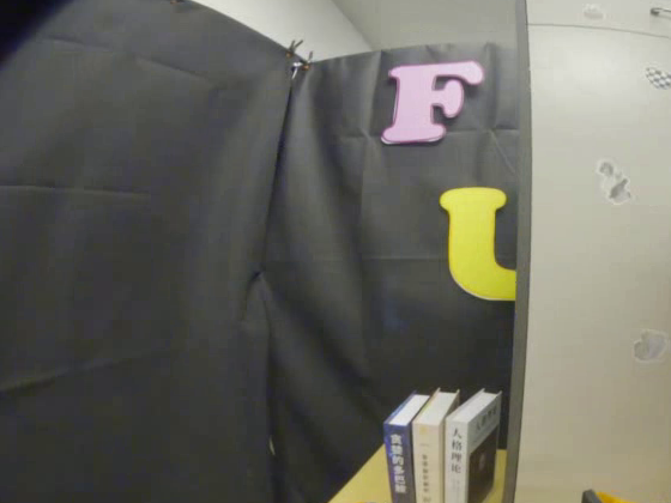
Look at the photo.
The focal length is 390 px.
If you measured from the camera, would the spot at pixel (630, 321) or the spot at pixel (406, 153) be closer?
the spot at pixel (630, 321)

I want to know how far the spot at pixel (240, 127) is from the shoe cabinet at (657, 250).
~1.09 m

Is the spot at pixel (662, 296) farther from the camera than the spot at pixel (240, 127), or is it the other way around?
the spot at pixel (240, 127)

Tell me if the shoe cabinet at (657, 250) is beyond 0.22 m from the camera. True or false?
true

Is the distance from the camera to the spot at pixel (648, 120) smaller than the distance from the camera to the spot at pixel (218, 357)? True or false?
true

What's the camera's distance to the spot at pixel (204, 255)?
~0.96 m

